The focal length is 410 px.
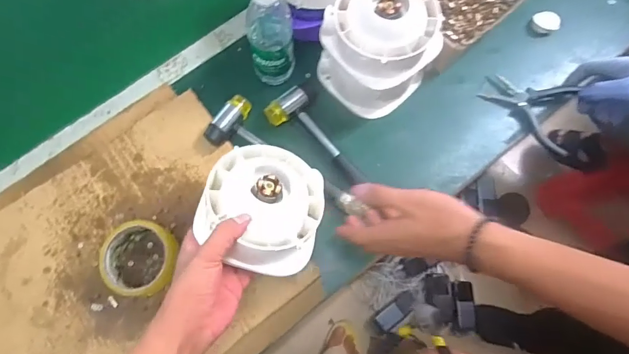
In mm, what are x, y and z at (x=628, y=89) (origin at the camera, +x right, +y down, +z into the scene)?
(389, -110, 541)

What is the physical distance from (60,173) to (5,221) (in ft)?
0.316

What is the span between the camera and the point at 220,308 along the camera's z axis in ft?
1.301

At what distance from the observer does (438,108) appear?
62.6 centimetres

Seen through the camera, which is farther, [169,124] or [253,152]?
[169,124]

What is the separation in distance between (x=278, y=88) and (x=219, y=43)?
0.418 ft

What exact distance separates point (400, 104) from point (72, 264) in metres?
0.516

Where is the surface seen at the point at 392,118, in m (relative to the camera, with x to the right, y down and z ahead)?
(0.115, -0.088, 0.621)

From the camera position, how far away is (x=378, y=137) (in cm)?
61.2

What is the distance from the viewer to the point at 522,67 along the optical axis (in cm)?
68.0

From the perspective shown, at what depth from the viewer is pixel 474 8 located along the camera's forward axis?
649mm

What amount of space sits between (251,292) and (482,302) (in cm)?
85.8

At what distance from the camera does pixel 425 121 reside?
0.622m

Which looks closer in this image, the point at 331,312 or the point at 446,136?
the point at 446,136

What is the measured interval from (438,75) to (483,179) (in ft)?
2.736

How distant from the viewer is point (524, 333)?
111.6cm

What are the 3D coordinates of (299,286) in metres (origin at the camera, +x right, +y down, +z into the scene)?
(-0.020, 0.135, 0.521)

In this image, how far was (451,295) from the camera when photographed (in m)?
1.203

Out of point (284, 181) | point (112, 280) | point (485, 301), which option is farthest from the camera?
point (485, 301)

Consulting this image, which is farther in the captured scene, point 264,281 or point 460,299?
point 460,299

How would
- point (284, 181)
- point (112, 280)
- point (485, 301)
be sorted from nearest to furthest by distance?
point (284, 181) → point (112, 280) → point (485, 301)

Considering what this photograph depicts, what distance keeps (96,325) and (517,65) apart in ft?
2.390

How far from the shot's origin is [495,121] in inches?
24.48
